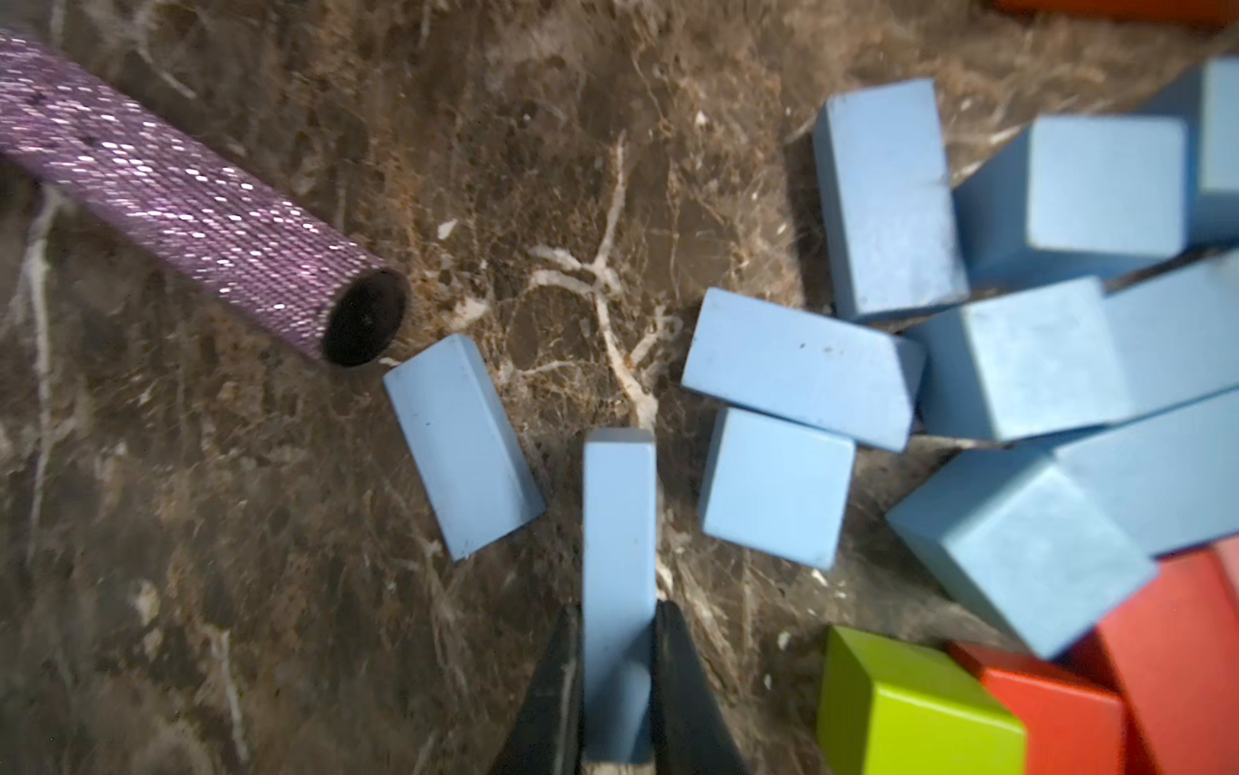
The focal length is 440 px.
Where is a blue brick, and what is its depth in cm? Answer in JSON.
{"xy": [884, 179], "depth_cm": 12.1}
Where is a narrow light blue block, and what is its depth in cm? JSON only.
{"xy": [479, 482], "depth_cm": 13.3}
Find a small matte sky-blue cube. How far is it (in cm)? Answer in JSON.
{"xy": [1017, 542], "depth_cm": 9.5}
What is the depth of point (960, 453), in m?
0.12
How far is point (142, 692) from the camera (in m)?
0.16
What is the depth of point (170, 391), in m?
0.17
